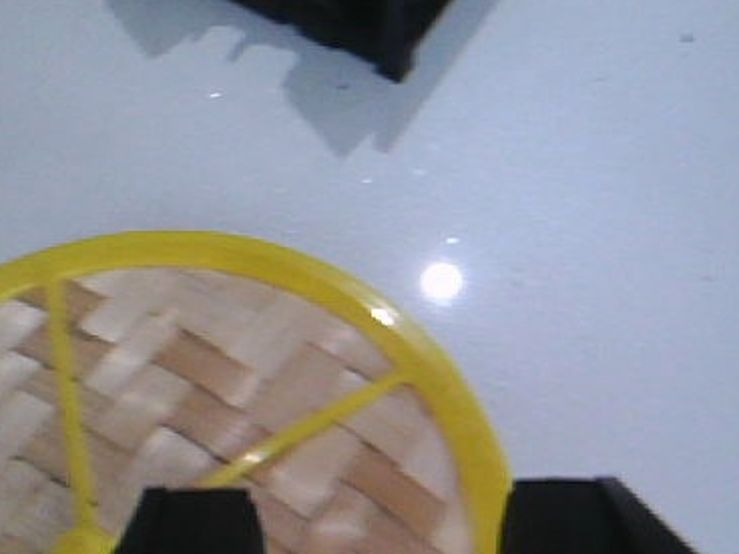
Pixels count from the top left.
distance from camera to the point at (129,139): 486 mm
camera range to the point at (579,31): 510 mm
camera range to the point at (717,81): 496 mm
